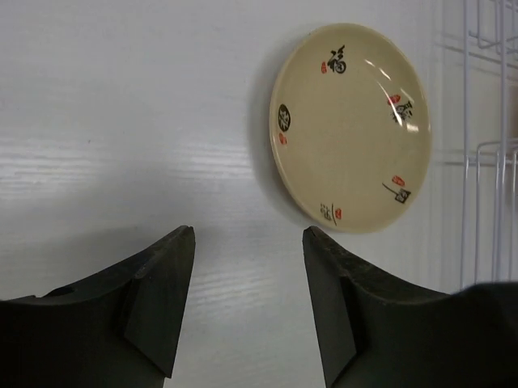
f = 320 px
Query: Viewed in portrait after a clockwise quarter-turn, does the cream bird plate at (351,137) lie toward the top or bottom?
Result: bottom
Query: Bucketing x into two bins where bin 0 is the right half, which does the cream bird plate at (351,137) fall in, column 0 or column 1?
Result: column 0
